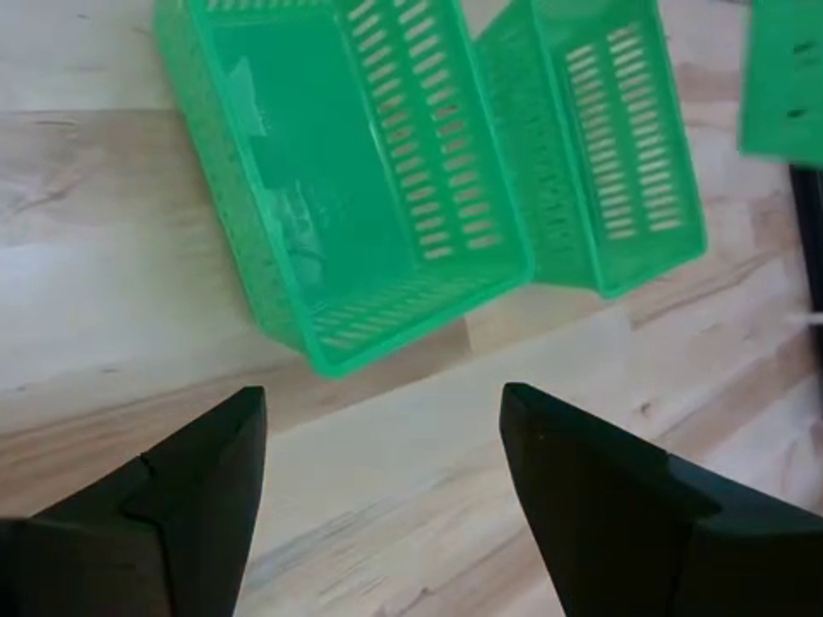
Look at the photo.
fingertip centering move for the green basket at 573,52:
Right 5.3 inches, up 3.6 inches
fingertips to the green basket at 573,52 along approach axis:
10.8 inches
